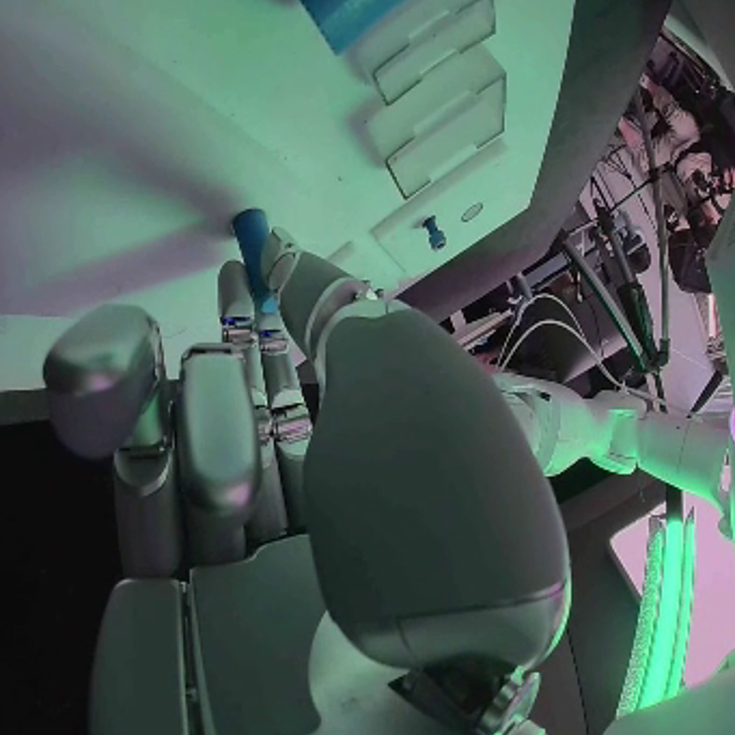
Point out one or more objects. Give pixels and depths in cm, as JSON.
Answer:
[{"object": "board", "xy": [130, 106], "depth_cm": 5.8}, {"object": "peg", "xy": [255, 248], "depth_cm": 11.6}]

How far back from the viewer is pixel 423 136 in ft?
0.390

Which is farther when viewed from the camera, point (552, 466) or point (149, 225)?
point (552, 466)

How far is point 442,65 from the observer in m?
0.091

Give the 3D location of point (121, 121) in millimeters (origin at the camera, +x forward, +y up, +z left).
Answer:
(60, 66, 79)

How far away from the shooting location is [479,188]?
0.207 metres

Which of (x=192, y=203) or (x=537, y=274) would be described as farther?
(x=537, y=274)

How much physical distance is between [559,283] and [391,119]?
162.0 cm

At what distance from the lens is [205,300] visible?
172mm

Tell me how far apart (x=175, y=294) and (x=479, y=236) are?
0.992 feet

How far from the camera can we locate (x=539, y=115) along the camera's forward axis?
0.159m

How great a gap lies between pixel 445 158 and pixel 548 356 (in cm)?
163.9

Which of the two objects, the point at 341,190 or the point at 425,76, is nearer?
the point at 425,76

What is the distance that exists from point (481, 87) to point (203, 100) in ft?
0.374

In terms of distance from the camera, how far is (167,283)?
0.137 metres

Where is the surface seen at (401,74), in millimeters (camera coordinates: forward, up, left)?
(90, 90, -16)

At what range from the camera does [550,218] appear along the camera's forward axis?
38.9 centimetres

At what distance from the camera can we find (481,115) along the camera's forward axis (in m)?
0.116
